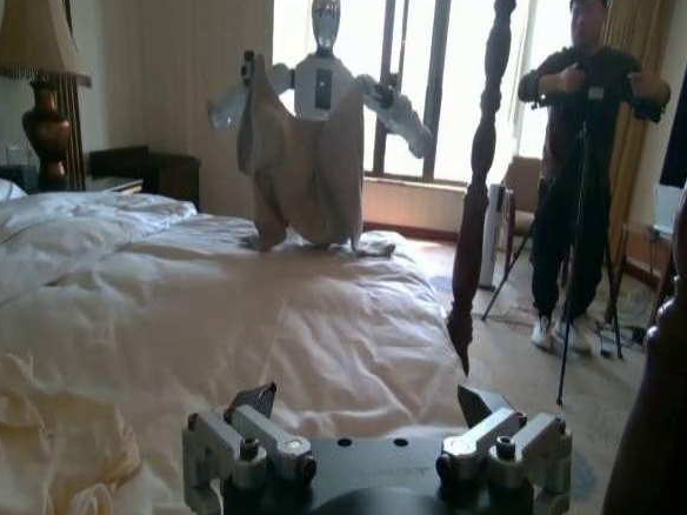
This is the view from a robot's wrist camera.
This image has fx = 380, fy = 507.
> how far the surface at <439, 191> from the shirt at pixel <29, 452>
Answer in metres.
4.53 m
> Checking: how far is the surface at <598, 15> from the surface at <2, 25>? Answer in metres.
3.12 m
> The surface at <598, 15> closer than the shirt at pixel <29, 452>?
no
